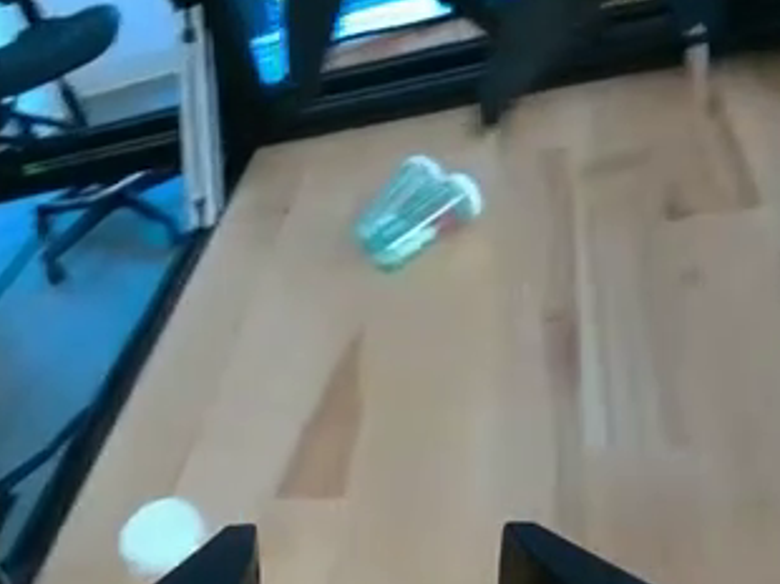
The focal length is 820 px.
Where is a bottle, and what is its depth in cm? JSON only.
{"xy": [441, 205], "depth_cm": 44.7}
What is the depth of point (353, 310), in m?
0.426
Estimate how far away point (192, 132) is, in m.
0.559
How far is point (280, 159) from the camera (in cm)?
58.9
